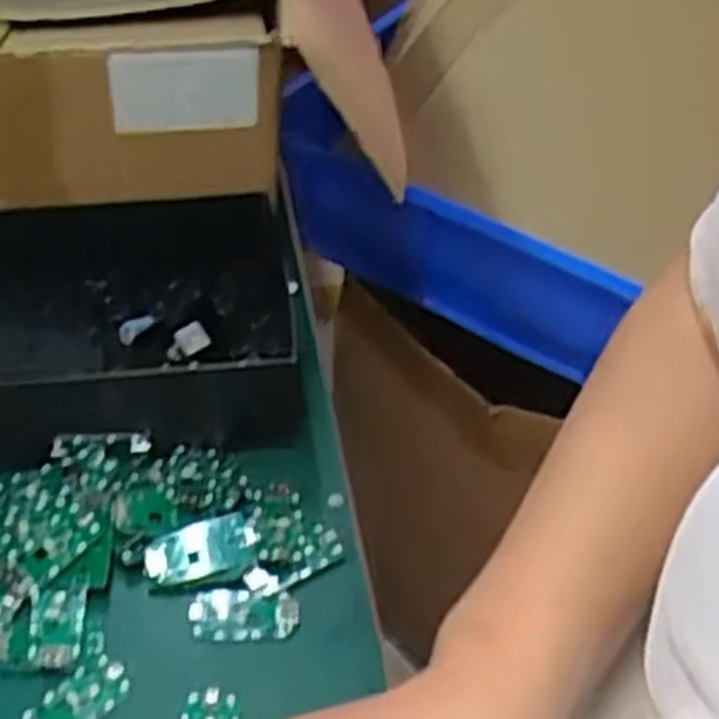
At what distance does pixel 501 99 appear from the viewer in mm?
1217

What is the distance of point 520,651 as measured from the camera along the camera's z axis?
12.66 inches

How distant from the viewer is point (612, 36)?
1.246 metres

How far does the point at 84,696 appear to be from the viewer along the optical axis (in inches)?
22.52

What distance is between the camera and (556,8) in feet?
3.952

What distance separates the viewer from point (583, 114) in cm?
127.6

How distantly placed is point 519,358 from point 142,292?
1.367 feet

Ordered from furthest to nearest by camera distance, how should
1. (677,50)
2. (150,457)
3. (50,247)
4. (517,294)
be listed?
(677,50)
(517,294)
(50,247)
(150,457)

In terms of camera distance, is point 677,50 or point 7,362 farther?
point 677,50

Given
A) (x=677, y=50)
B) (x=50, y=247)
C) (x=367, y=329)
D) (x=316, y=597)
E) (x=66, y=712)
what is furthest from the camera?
(x=677, y=50)

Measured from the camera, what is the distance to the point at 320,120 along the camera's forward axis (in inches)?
43.08

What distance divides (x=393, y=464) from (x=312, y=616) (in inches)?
18.49

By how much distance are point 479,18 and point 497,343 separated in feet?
1.584

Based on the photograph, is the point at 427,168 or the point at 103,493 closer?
the point at 103,493

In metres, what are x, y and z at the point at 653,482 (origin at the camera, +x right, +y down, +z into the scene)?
(0.101, 0.042, 0.358)

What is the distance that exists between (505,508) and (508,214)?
0.406 metres

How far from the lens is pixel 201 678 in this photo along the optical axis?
0.586 metres

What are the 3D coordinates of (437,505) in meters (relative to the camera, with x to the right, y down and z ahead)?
(0.078, 0.151, 1.054)

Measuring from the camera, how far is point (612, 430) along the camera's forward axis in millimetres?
383

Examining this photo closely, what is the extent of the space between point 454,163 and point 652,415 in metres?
0.886

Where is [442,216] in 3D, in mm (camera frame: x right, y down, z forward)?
(77, -135, 965)

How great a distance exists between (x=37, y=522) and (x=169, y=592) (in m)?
0.098

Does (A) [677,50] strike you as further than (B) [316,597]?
Yes
